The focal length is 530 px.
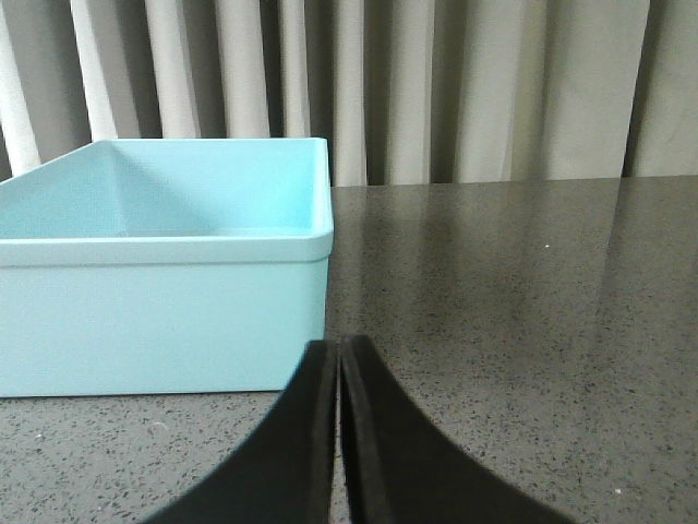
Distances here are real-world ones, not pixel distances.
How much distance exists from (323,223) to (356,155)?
47.0 centimetres

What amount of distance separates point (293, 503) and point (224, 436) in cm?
24.3

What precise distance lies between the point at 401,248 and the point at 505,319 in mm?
161

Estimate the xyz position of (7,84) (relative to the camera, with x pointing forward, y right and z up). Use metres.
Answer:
(0.695, -0.442, 0.197)

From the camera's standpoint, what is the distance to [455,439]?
284 mm

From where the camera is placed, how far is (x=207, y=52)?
73.1cm

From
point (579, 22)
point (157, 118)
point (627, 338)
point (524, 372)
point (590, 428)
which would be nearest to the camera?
point (590, 428)

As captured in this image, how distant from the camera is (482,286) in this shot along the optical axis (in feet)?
1.501

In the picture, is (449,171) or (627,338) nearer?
(627,338)

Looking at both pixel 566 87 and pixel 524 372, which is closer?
pixel 524 372

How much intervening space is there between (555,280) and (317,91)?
0.427 m

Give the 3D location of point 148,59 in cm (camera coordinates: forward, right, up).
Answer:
(74.9, -27.9, 24.8)

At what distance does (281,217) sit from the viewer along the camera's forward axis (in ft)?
1.960

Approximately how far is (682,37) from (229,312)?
2.384ft

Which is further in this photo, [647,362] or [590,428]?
[647,362]

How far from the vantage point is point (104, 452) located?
275mm

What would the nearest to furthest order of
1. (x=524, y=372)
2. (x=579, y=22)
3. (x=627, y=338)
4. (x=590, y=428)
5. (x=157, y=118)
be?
(x=590, y=428) → (x=524, y=372) → (x=627, y=338) → (x=579, y=22) → (x=157, y=118)

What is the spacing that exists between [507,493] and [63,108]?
0.821 meters

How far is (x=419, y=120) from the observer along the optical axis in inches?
28.99

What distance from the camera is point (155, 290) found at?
11.22 inches

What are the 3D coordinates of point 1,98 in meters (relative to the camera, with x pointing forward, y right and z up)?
(0.707, -0.457, 0.182)

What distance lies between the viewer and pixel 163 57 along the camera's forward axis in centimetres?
69.9

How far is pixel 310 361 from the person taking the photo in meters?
0.102
